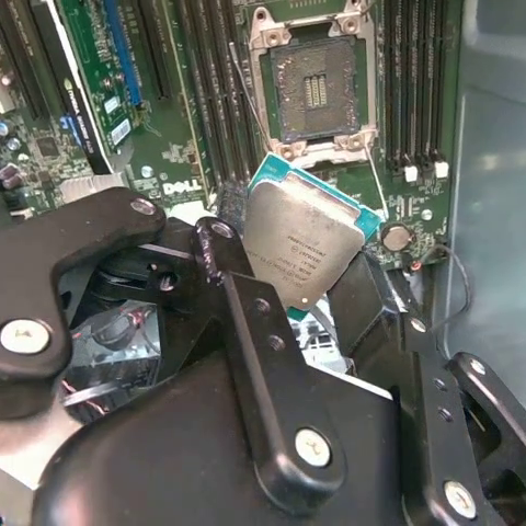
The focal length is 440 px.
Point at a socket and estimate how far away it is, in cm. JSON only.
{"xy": [316, 82], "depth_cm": 27.4}
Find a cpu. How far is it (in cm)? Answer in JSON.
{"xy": [308, 247], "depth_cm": 14.5}
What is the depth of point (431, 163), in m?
0.29
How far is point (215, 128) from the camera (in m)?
0.28
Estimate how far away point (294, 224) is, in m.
0.14
